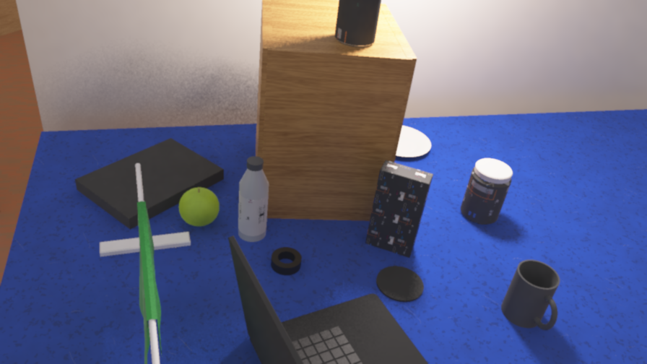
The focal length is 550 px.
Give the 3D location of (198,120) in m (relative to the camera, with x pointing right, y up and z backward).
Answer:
(-0.335, 0.164, -1.485)

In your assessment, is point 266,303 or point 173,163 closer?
point 266,303

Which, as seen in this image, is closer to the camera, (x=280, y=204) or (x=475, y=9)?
(x=280, y=204)

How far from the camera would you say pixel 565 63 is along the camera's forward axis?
1.697 m

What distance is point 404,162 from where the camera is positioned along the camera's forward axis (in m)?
1.372

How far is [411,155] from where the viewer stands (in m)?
1.374

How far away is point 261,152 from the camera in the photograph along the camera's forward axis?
1.048m

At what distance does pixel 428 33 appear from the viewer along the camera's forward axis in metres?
1.513

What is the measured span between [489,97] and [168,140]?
3.204 feet

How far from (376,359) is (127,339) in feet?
1.280

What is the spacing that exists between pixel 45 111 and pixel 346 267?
862 millimetres

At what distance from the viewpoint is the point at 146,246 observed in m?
0.765

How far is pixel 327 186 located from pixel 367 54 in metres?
0.282

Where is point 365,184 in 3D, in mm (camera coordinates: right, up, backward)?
(84, -5, -1111)

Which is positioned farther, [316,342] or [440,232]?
[440,232]

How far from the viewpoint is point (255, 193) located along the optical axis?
100.8 centimetres

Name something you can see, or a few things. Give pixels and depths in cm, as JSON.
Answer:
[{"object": "coaster", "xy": [399, 284], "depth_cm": 101.9}, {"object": "jar", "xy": [486, 191], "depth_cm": 114.6}, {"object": "mug", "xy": [529, 297], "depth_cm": 93.2}]

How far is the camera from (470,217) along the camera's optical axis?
1195mm
